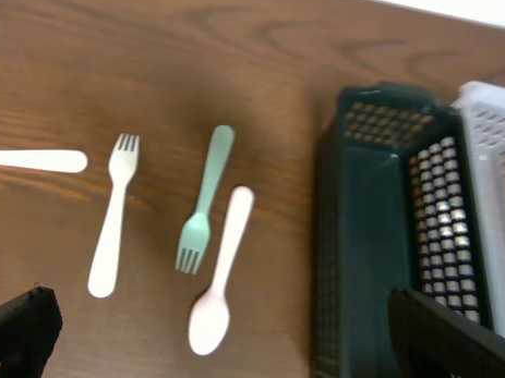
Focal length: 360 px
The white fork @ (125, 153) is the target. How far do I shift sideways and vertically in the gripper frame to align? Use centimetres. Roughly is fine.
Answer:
The gripper should go 9 centimetres left and 6 centimetres down.
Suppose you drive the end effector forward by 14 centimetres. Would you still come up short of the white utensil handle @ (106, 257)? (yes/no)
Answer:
Yes
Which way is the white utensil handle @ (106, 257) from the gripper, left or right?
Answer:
My answer: left.
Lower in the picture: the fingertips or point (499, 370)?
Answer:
In the picture, point (499, 370) appears lower than the fingertips.
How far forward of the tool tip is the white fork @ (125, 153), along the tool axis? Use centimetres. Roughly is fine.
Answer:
About 26 centimetres.
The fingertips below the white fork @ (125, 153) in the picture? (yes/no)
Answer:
Yes.
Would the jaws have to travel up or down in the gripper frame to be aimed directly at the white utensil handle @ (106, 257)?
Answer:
It's down.
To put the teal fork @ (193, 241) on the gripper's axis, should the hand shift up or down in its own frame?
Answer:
To aim directly at the teal fork @ (193, 241), the end effector must shift, in its own frame, down.
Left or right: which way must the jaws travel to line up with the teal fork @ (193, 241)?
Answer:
My answer: left.
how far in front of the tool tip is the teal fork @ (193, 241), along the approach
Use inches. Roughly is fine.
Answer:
About 8 inches along the axis.
